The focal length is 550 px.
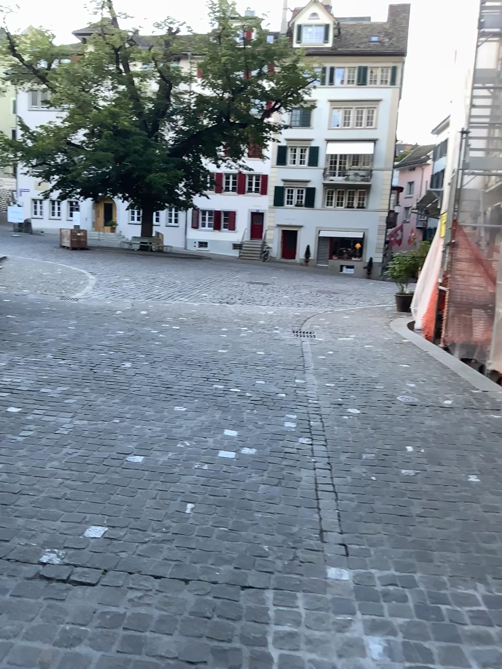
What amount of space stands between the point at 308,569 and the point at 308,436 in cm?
165

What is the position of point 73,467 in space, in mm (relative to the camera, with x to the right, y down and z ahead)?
(-993, 790, 3117)

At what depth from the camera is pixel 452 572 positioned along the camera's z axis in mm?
2348

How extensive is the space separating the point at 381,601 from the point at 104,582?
1.07 meters

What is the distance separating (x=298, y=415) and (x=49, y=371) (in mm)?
2277

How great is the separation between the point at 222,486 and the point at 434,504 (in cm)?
114

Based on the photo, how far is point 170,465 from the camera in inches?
129

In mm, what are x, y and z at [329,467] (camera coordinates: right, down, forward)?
(490, 868, 3424)

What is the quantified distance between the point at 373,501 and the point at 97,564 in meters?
1.49

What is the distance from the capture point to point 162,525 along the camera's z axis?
2.57 metres

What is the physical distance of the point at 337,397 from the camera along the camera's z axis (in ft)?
16.2

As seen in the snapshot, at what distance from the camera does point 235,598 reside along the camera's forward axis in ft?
6.89

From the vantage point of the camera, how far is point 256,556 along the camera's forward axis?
2.39m

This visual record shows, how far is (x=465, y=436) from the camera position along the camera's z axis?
4.06m

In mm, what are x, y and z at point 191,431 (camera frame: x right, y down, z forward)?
(-412, 726, 3867)

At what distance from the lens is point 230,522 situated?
105 inches

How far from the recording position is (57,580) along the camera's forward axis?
212 centimetres
